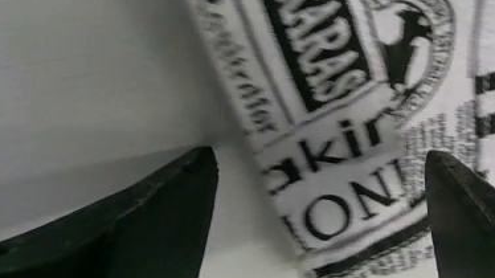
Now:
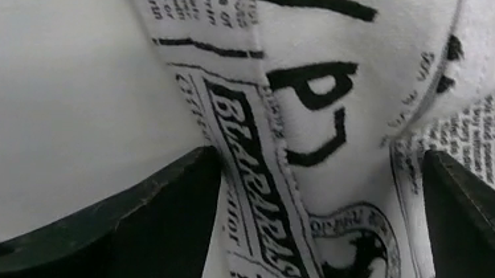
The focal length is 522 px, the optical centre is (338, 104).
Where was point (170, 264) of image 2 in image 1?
on the gripper
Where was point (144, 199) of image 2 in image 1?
on the gripper
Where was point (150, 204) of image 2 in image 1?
on the gripper
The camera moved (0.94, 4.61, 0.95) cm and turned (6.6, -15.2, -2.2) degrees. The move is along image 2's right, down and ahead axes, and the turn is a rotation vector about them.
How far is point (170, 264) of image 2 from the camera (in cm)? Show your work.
Match in image 1: it moves with the camera, so can't triangulate
Depth by eye ≈ 10.4 cm
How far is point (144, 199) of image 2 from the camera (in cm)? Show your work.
Match in image 1: it moves with the camera, so can't triangulate
Depth by eye ≈ 10.3 cm
